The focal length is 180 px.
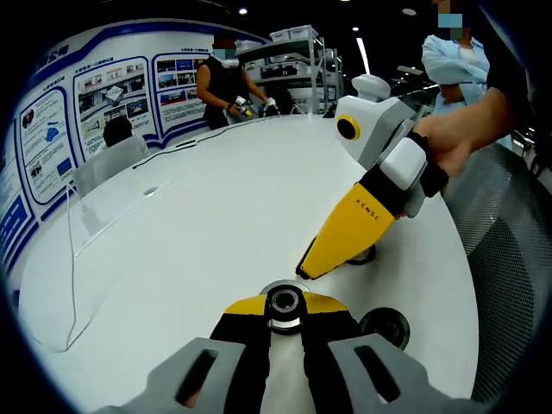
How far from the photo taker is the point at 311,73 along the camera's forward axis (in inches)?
68.18

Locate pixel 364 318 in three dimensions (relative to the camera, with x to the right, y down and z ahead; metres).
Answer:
(0.057, 0.073, 0.100)

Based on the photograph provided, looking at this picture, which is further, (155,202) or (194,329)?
(155,202)

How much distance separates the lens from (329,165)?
374 mm

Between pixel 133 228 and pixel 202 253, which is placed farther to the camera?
pixel 133 228

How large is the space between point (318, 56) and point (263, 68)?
1.162m

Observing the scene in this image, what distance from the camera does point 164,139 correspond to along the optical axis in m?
1.769

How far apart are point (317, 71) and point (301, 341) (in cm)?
267.1

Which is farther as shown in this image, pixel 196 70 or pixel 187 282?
pixel 196 70

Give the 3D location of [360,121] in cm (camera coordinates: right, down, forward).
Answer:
(7.1, -8.1, 13.8)

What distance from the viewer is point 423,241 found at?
17.1 centimetres

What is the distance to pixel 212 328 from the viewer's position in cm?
11.8

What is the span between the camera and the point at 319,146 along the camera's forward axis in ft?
1.664

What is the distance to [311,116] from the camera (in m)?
1.259

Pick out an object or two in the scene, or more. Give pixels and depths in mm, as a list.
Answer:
- wheel (285, 304): 120 mm

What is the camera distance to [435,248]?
15.8 cm

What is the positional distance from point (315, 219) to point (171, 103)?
7.945 feet

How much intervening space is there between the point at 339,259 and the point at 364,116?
0.122 meters
